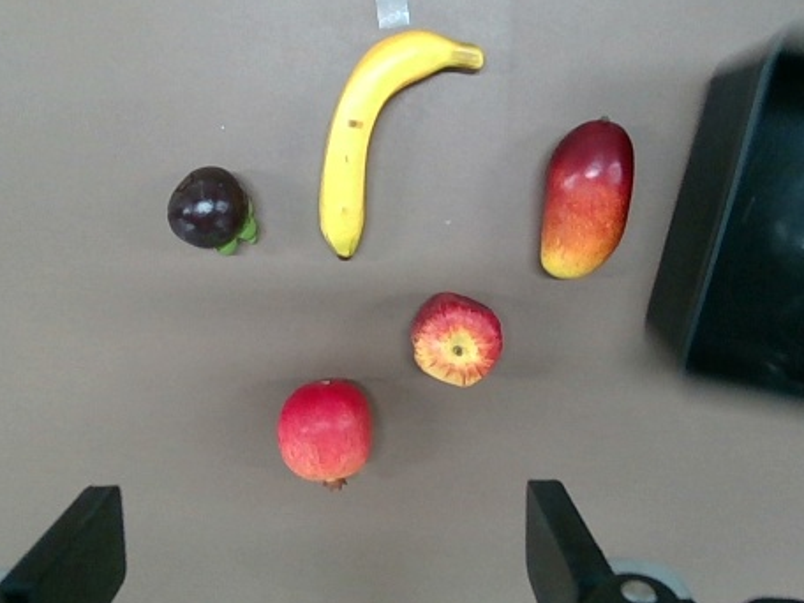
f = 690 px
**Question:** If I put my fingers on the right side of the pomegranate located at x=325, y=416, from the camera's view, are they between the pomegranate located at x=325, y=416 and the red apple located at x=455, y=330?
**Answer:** yes

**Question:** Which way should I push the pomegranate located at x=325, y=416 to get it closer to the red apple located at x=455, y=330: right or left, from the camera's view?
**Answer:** right

